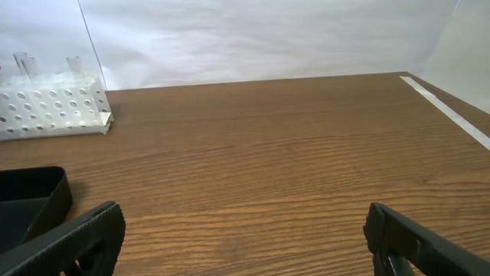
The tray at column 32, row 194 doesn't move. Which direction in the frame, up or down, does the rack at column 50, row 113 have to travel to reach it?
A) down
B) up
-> A
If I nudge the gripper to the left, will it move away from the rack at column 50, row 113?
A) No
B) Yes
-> A
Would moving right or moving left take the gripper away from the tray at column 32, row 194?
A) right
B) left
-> A
